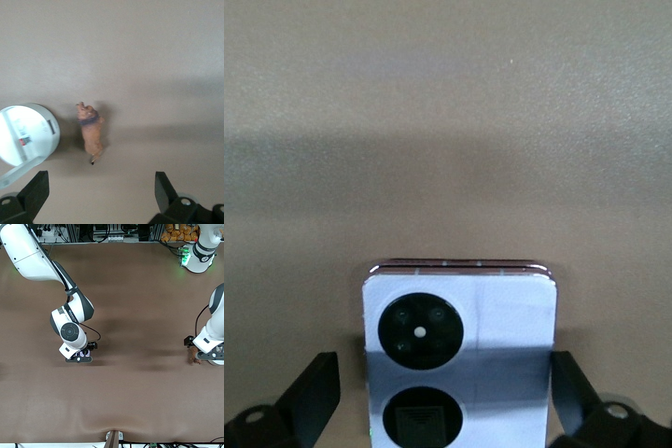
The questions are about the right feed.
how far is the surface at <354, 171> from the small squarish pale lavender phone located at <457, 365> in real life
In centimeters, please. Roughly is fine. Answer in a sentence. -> The small squarish pale lavender phone located at <457, 365> and the surface at <354, 171> are 8 cm apart.
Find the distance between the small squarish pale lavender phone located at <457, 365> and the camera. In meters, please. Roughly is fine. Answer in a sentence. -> The small squarish pale lavender phone located at <457, 365> has a depth from the camera of 0.14 m.
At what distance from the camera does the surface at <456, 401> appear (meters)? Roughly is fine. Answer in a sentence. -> Looking through the camera, the surface at <456, 401> is about 0.14 m away.
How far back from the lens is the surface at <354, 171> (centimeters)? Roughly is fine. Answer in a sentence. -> The surface at <354, 171> is at a depth of 14 cm.
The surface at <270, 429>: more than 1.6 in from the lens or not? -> yes
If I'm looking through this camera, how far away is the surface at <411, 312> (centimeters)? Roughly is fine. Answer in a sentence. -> The range from the camera to the surface at <411, 312> is 13 cm.
